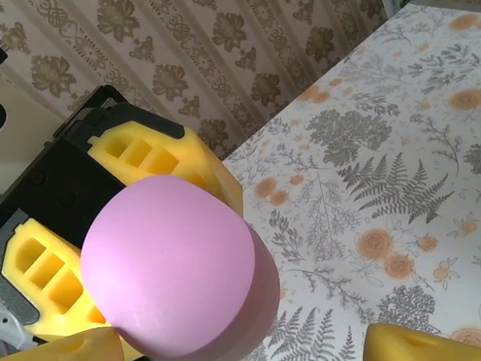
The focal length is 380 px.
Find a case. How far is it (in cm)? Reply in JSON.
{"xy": [169, 267], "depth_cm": 9.1}
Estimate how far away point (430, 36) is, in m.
0.615
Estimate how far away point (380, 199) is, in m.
0.478
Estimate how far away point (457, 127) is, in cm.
47.9
